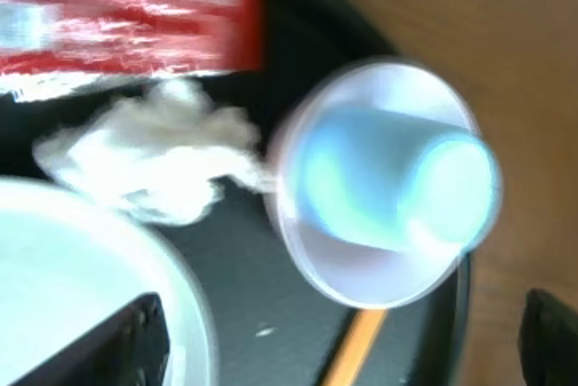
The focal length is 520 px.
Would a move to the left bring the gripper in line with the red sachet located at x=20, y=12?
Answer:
yes
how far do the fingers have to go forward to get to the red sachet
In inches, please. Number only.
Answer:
5
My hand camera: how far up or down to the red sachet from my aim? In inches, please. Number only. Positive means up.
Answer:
+1
